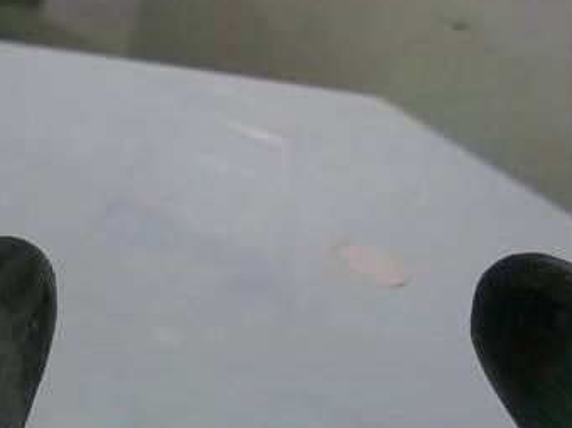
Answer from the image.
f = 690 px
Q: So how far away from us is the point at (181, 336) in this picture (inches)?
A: 11.7
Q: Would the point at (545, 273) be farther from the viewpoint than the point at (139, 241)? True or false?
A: false
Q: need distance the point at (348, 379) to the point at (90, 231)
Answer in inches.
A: 6.0
